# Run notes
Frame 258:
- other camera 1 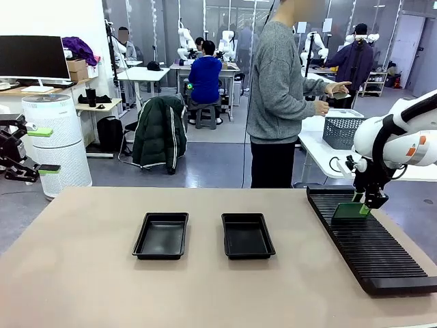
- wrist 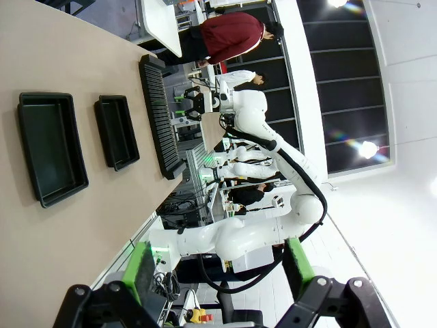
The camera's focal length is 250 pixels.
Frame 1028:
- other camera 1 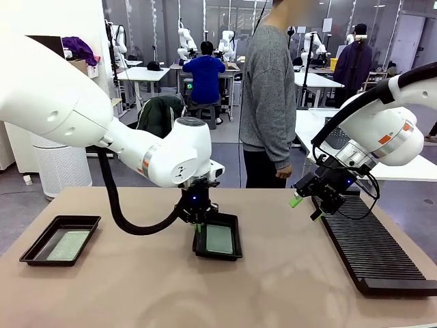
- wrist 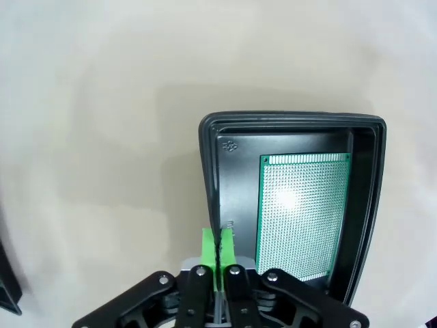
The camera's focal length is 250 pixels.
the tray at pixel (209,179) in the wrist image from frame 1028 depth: 0.130 meters
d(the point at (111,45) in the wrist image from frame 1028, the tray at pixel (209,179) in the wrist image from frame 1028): 0.115 meters
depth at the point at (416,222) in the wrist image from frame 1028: 0.221 meters
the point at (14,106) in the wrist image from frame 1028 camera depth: 0.144 meters
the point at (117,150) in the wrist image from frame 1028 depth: 0.163 meters
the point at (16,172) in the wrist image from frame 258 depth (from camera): 0.313 meters
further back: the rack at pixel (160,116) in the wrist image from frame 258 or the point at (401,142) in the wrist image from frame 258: the point at (401,142) in the wrist image from frame 258
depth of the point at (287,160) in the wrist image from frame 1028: 0.163 meters
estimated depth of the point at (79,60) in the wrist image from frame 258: 0.535 meters
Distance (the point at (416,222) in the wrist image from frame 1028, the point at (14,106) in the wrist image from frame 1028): 0.421 meters
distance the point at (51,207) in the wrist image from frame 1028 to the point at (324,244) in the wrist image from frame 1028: 0.221 meters
